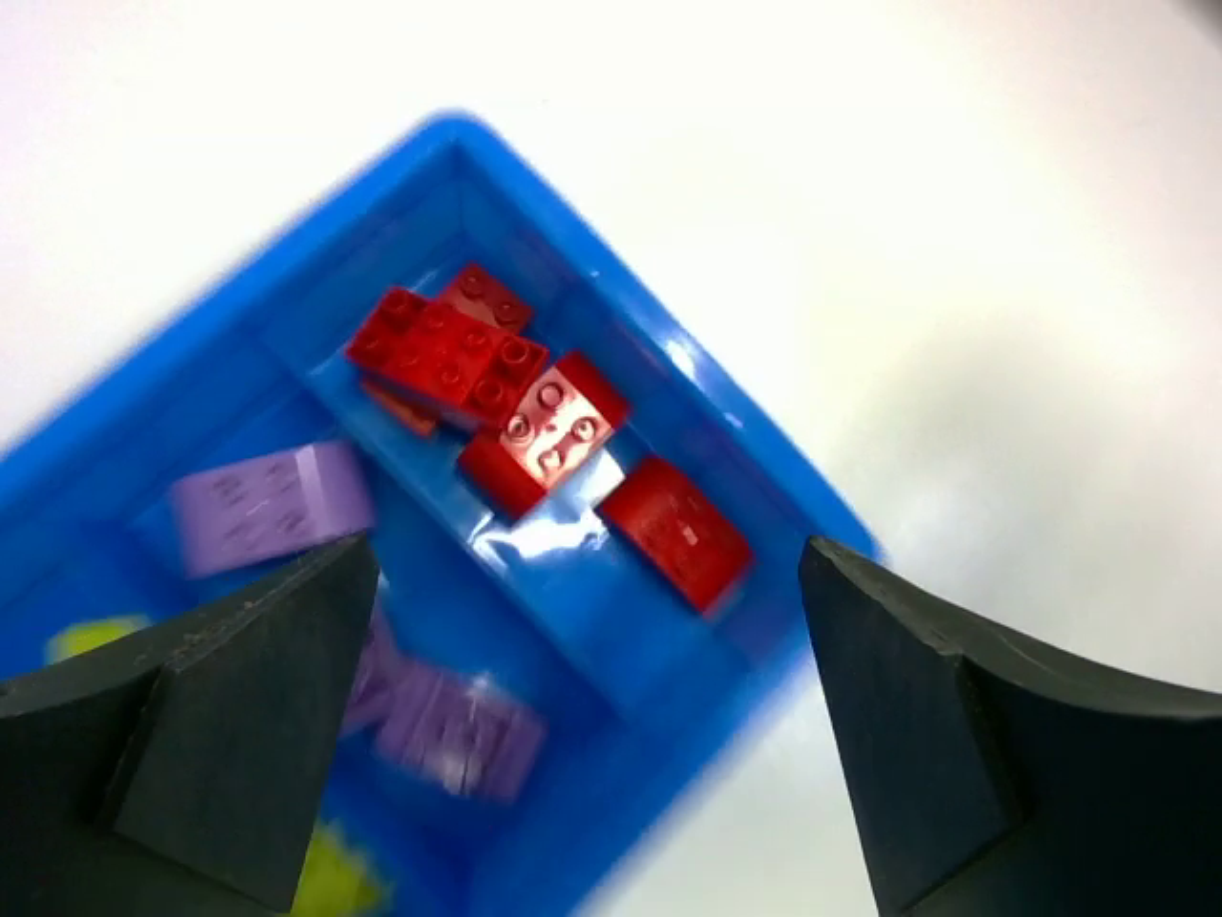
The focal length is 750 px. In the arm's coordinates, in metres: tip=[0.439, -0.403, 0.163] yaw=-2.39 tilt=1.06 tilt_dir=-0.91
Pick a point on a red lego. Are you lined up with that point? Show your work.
Red lego: at (659, 511)
Where the gripper would land if it went straight down: (543, 575)
Gap right in the picture ≈ 0.042 m
Gap up in the picture ≈ 0.023 m
Picture right, in the arm's axes = (cos(yaw), sin(yaw)) = (cos(-2.39), sin(-2.39)) = (-0.731, -0.683)
Picture up, in the arm's axes = (-sin(yaw), cos(yaw)) = (0.683, -0.731)
Move = gap right * picture right + gap up * picture up = 0.042 * (-0.731, -0.683) + 0.023 * (0.683, -0.731) = (-0.015, -0.045) m
Goal = tip + move = (0.439, -0.403) + (-0.015, -0.045) = (0.424, -0.448) m
Distance to move = sqrt((-0.015)^2 + (-0.045)^2) = 0.047 m
Lined up (within 0.02 m)? 0.047 >= 0.02, so no
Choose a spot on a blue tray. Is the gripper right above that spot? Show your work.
Blue tray: at (541, 602)
Where the gripper would land if it went straight down: (543, 575)
Gap right in the picture ≈ 0.000 m
Gap up in the picture ≈ -0.011 m
Picture right, in the arm's axes = (cos(yaw), sin(yaw)) = (cos(-2.39), sin(-2.39)) = (-0.731, -0.683)
Picture up, in the arm's axes = (-sin(yaw), cos(yaw)) = (0.683, -0.731)
Move = gap right * picture right + gap up * picture up = 0.000 * (-0.731, -0.683) + (-0.011) * (0.683, -0.731) = (-0.008, 0.008) m
Goal = tip + move = (0.439, -0.403) + (-0.008, 0.008) = (0.431, -0.395) m
Distance to move = sqrt((-0.008)^2 + 0.008^2) = 0.011 m
Lined up (within 0.02 m)? 0.011 < 0.02, so yes
